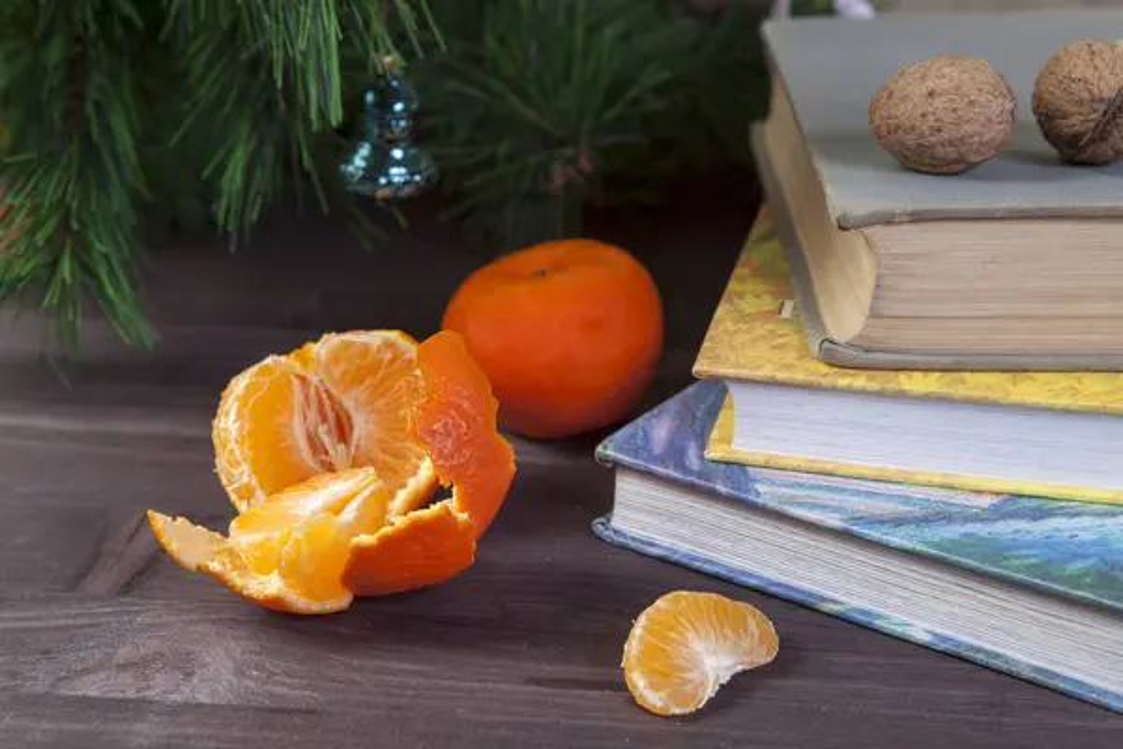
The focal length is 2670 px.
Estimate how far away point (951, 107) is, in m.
0.706
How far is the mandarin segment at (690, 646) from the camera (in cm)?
67.0
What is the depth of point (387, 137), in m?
0.792
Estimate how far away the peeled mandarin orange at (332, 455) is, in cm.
69.9
